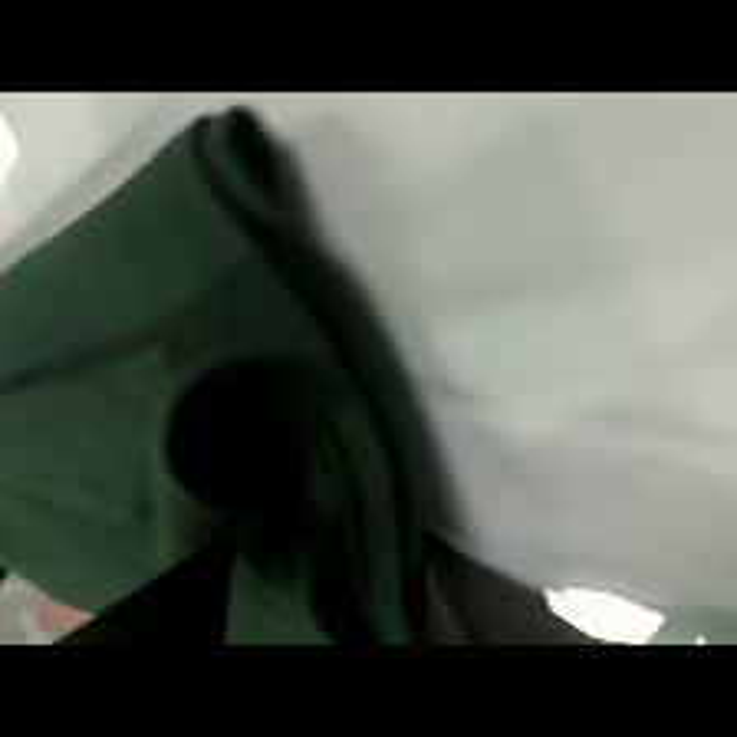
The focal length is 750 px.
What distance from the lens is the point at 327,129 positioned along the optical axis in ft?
0.481

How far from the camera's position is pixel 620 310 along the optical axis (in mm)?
121

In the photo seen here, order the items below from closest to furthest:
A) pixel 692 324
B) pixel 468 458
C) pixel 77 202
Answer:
1. pixel 692 324
2. pixel 468 458
3. pixel 77 202

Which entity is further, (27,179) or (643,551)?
(27,179)

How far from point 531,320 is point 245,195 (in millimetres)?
69

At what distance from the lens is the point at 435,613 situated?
176 mm

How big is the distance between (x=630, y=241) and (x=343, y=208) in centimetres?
5.9

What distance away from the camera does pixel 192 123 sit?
171 mm

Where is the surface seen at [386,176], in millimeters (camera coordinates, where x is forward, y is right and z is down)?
(141, 12, -44)

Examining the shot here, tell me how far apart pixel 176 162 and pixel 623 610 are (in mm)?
136

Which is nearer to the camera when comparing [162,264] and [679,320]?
[679,320]

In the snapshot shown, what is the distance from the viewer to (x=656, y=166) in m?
0.107

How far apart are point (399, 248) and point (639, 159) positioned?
0.049 meters

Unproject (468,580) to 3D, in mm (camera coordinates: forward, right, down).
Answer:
(161, 32, 37)

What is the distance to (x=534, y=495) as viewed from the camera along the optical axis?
150 millimetres

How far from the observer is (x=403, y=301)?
153mm

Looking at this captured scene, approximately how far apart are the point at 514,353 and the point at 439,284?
0.77 inches

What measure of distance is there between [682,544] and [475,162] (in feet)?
0.245

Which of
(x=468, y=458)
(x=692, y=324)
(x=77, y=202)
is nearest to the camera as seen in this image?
(x=692, y=324)

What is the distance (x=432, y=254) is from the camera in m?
0.142

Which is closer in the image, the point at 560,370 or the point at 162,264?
the point at 560,370

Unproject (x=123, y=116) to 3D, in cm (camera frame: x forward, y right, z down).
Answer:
(19.1, -5.0, -7.4)

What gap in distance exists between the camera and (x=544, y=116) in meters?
0.115
